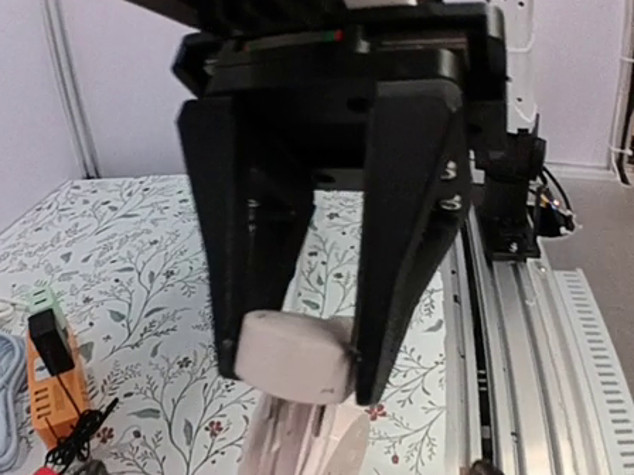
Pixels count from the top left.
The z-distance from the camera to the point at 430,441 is 0.342 meters.
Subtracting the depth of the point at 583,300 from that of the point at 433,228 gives -0.322 meters.
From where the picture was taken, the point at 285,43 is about 0.125 meters away.
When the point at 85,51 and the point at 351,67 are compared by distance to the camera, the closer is the point at 351,67.
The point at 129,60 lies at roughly 0.820 meters from the camera.
